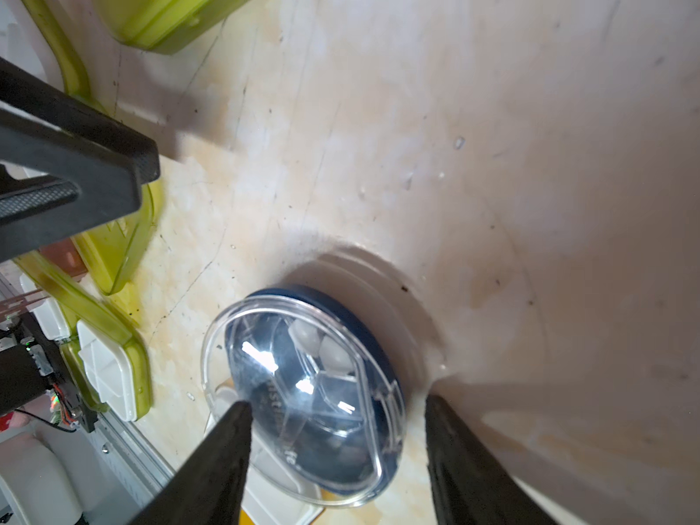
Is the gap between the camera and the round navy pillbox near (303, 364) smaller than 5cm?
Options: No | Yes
No
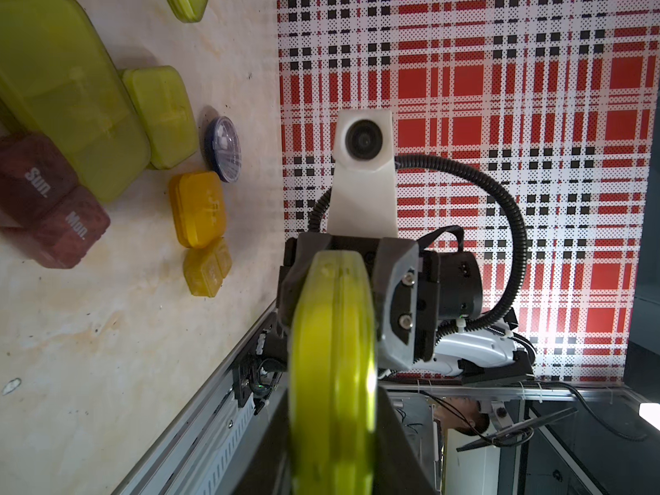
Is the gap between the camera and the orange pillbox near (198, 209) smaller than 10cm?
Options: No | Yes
No
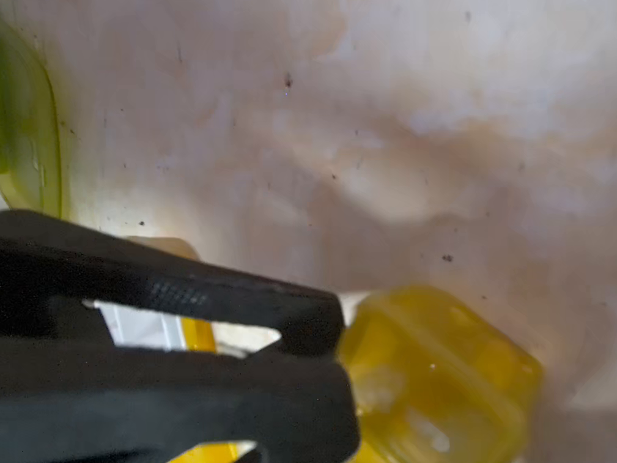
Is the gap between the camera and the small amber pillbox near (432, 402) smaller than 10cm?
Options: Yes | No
Yes
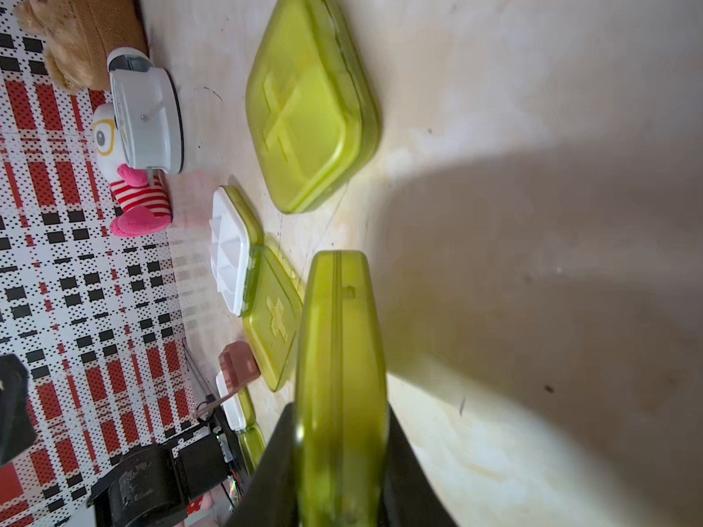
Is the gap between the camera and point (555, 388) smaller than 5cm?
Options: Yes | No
No
